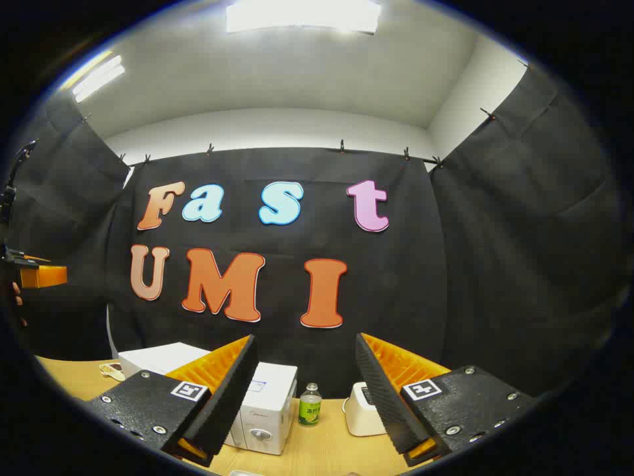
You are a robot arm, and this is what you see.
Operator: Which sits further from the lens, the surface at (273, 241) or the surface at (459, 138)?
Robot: surface at (459, 138)
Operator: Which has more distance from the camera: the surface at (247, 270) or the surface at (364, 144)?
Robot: surface at (364, 144)
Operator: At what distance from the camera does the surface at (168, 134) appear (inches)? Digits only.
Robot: 61.9
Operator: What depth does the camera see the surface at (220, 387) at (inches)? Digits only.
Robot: 2.8
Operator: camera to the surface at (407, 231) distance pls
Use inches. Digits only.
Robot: 33.7
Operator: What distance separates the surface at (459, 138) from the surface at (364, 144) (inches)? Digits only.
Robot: 36.8
